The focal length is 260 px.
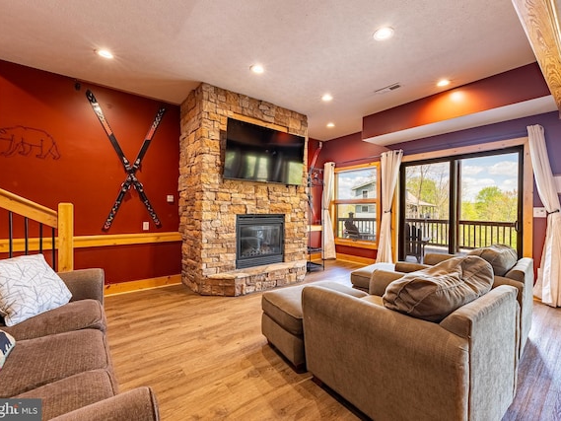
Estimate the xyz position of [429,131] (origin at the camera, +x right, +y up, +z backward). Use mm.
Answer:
(2334, 1234, -4030)

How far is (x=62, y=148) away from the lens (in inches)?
132

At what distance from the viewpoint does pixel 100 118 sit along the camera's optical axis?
11.7ft

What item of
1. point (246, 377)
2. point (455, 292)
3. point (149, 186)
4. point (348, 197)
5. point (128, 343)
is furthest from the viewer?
point (348, 197)

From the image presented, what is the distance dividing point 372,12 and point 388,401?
268 cm

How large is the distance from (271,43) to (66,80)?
2.70 meters

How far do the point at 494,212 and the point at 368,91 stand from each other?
271 centimetres

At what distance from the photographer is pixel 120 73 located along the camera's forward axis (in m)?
3.23

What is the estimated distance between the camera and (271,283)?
391 centimetres

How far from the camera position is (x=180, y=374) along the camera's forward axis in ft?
6.20

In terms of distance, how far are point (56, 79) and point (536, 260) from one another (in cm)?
653

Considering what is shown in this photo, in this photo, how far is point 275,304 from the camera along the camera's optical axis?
6.79ft

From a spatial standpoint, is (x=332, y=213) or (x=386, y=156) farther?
(x=332, y=213)

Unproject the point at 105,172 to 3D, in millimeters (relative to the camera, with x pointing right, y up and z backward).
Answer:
(-2361, 518, -3620)

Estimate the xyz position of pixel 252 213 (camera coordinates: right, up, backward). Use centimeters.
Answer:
(-41, -5, -398)

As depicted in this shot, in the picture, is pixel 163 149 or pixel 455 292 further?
pixel 163 149

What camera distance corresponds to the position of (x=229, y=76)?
128 inches

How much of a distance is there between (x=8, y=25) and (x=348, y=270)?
5.27 metres

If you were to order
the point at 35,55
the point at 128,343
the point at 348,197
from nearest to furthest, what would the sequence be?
the point at 128,343 → the point at 35,55 → the point at 348,197

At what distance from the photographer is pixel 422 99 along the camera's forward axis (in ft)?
12.1

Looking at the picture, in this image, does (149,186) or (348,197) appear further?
(348,197)

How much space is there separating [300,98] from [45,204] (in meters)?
3.55

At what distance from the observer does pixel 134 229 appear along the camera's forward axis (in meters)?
3.83
